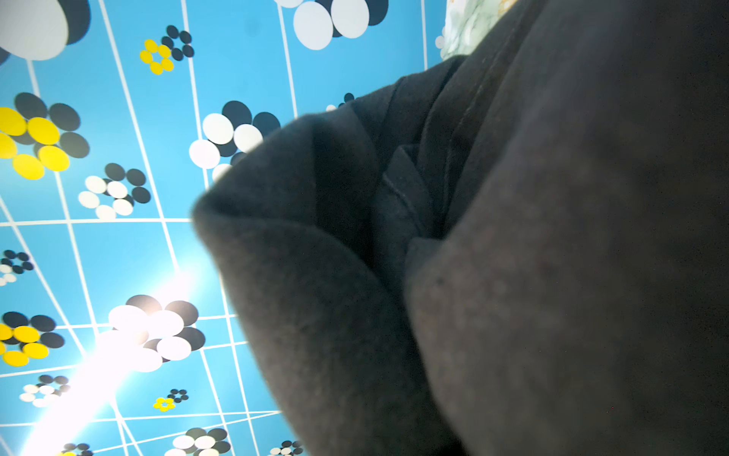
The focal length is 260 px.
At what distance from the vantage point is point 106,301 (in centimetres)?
36.9

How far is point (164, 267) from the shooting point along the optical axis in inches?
14.59

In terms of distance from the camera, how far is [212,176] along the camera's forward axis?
34.2 centimetres

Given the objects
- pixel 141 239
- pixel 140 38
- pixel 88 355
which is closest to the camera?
pixel 140 38

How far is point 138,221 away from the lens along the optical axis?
0.343 m

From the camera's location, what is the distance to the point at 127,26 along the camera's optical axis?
0.911 feet

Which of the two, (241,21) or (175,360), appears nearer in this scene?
(241,21)

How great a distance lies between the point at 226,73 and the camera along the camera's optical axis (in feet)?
1.016

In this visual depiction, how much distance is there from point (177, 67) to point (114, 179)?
0.158 m

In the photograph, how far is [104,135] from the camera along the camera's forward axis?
1.001 ft

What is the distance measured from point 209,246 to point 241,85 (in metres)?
0.330

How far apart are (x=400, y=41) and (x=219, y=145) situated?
0.891 feet

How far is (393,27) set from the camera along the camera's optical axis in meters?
0.329

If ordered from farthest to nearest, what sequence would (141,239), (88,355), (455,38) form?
1. (88,355)
2. (141,239)
3. (455,38)

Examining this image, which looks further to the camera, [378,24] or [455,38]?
[378,24]

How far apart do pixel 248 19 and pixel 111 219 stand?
0.300m

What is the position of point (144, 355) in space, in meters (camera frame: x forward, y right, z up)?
(0.411, -0.388, -0.202)

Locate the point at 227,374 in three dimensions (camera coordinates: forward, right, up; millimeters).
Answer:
(456, -281, -258)

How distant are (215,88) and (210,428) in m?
0.574

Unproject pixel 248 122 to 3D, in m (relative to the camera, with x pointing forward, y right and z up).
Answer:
(0.332, -0.176, 0.122)

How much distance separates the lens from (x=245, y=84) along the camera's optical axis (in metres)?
0.317

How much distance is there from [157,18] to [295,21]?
0.148m

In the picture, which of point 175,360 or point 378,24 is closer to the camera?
point 378,24
